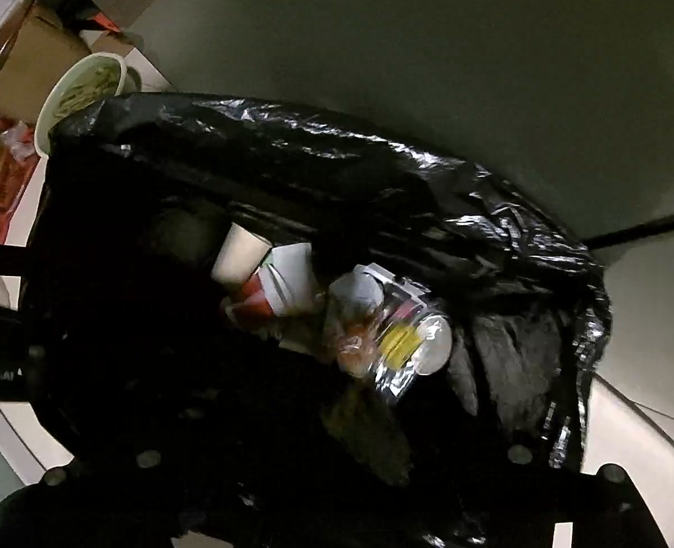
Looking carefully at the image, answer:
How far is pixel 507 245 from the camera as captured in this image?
0.174 m

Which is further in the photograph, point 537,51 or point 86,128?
point 86,128

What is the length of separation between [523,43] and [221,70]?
0.216m

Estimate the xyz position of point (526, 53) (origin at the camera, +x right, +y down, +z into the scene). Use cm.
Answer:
(5.8, -7.0, 8.0)

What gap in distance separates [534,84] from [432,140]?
82mm

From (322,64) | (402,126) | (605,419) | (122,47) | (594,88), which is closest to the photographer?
(594,88)

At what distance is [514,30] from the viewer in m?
0.074

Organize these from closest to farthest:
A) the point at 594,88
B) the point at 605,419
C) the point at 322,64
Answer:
the point at 594,88 → the point at 322,64 → the point at 605,419

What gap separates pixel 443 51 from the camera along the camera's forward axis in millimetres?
103

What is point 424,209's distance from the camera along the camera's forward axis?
186 mm

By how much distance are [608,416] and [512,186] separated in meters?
0.513

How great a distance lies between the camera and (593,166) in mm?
104

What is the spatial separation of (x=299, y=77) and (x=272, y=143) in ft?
0.157

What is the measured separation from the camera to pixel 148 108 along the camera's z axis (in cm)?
16.0

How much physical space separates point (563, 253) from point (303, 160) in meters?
0.151

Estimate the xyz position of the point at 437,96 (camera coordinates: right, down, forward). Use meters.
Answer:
(0.043, -0.078, 0.133)

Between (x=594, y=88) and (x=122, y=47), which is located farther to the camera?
(x=122, y=47)

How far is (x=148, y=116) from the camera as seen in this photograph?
163 millimetres

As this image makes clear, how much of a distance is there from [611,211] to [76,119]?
11.84 inches

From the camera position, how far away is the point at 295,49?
0.152m

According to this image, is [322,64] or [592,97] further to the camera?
[322,64]

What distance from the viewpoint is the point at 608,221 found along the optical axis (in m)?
0.126

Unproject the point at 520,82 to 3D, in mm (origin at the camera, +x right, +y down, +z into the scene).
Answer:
(62, -67, 94)
